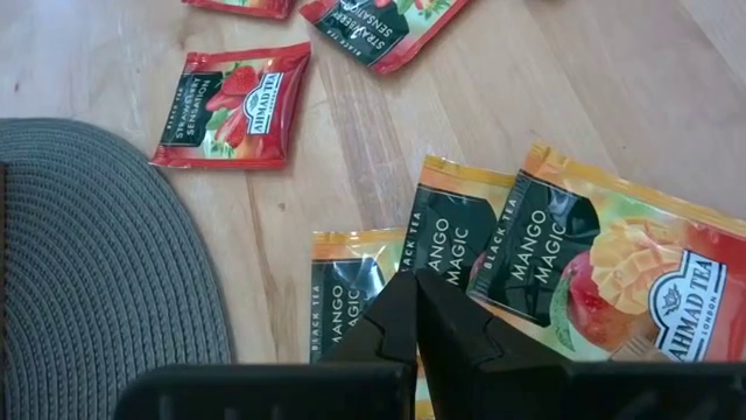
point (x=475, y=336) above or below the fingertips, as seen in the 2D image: below
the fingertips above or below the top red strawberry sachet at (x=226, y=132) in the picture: below
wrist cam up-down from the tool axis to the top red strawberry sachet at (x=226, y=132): up by 3.0 centimeters
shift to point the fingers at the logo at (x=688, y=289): right by 8.6 centimeters and down by 0.6 centimeters
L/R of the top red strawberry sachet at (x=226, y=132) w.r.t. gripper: left
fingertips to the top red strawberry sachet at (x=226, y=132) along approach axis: 8.8 centimeters
